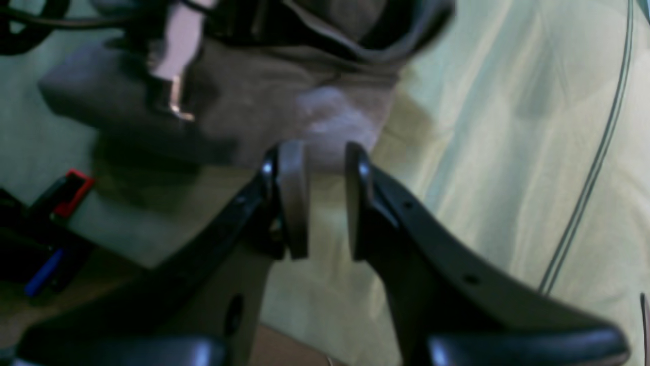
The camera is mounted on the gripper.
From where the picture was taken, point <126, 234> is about 7.8 in away.
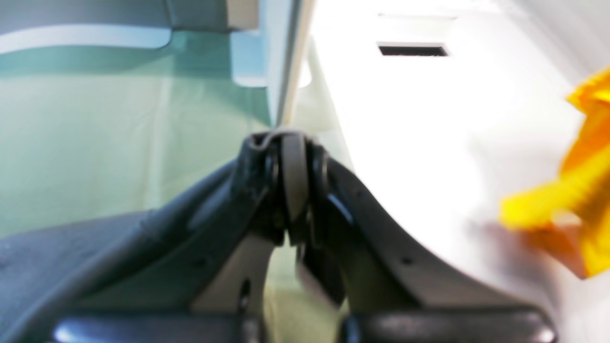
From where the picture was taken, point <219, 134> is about 15.9 in away.
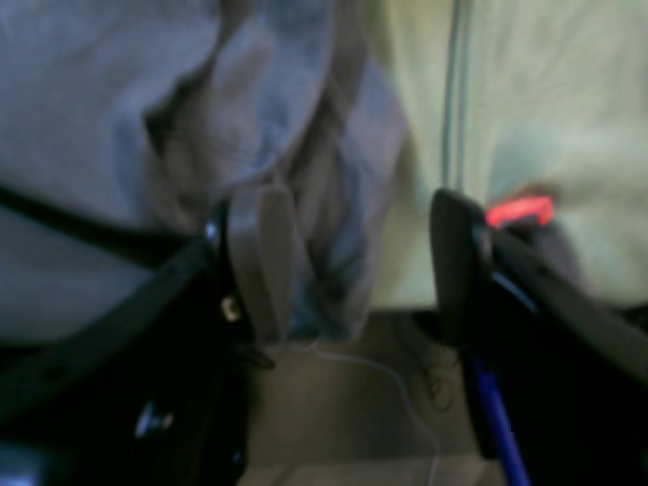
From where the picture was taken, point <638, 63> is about 6.3 in away.
